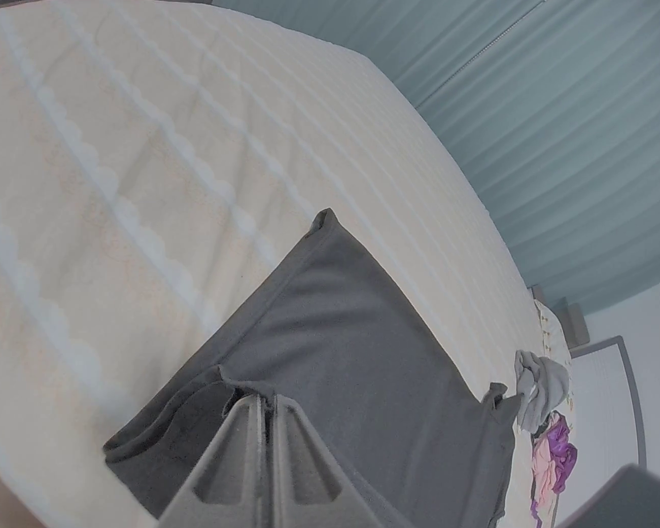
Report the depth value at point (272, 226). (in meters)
Somewhere near 0.223 meters.
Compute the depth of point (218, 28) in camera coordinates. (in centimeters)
I'd say 32.4 centimeters.
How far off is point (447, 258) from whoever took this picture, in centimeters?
Estimated at 48.4 centimeters.
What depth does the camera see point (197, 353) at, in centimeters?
I'd estimate 13.8 centimeters.
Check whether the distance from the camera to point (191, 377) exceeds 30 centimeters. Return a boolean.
false
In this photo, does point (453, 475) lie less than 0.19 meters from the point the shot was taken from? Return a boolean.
false
